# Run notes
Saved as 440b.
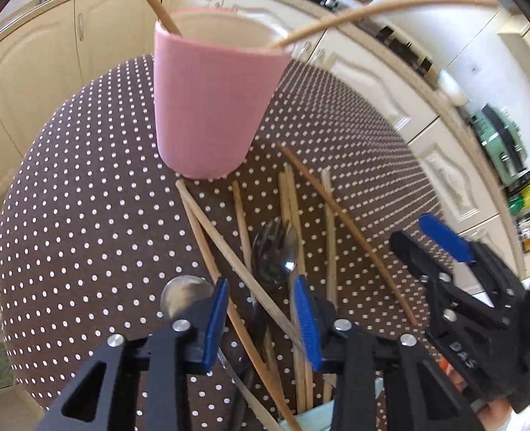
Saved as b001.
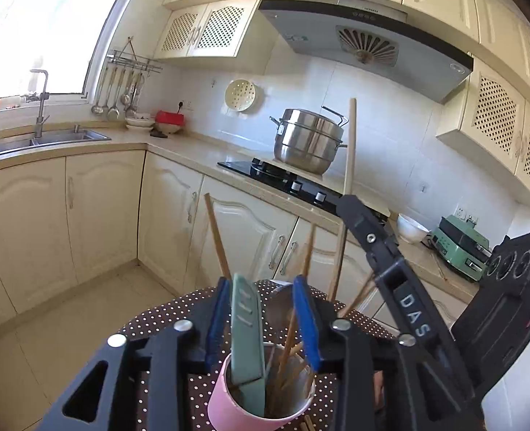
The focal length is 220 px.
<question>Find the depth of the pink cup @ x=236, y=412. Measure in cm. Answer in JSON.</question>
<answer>{"answer_cm": 11.8}</answer>
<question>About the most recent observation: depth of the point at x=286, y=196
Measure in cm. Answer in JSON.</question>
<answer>{"answer_cm": 77.3}</answer>
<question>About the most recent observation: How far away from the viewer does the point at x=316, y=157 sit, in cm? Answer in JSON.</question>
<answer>{"answer_cm": 90.3}</answer>
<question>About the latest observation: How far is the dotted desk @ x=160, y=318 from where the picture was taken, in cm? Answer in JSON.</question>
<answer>{"answer_cm": 27.6}</answer>
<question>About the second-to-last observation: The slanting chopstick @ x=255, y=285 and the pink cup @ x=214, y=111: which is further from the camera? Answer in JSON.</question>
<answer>{"answer": "slanting chopstick"}</answer>
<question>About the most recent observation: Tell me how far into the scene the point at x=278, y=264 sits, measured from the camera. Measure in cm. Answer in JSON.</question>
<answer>{"answer_cm": 80.2}</answer>
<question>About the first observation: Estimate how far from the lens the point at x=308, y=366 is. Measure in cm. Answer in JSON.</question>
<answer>{"answer_cm": 13.7}</answer>
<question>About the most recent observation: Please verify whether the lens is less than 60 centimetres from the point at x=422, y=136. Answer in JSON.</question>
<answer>{"answer": false}</answer>
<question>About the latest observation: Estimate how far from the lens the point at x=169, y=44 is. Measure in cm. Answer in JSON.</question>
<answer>{"answer_cm": 110.1}</answer>
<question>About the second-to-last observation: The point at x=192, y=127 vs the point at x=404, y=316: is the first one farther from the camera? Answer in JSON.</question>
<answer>{"answer": false}</answer>
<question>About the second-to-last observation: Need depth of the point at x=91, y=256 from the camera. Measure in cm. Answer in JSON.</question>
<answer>{"answer_cm": 12.1}</answer>
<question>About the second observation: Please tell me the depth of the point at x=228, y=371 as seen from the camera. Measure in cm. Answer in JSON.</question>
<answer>{"answer_cm": 14.3}</answer>
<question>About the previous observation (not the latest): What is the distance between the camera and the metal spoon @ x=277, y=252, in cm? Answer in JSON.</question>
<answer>{"answer_cm": 16.3}</answer>
